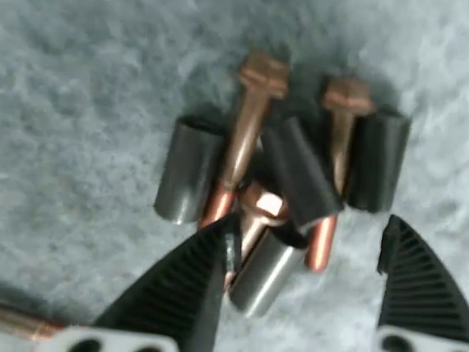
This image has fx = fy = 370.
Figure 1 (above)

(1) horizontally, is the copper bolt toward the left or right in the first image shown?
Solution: right
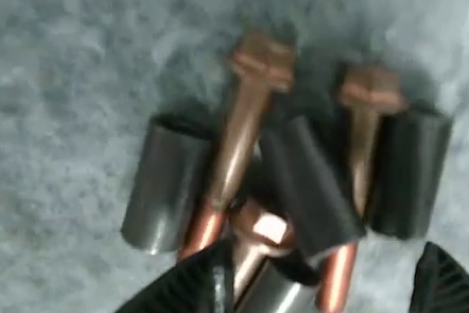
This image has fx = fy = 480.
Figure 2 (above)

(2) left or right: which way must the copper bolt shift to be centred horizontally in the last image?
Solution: left
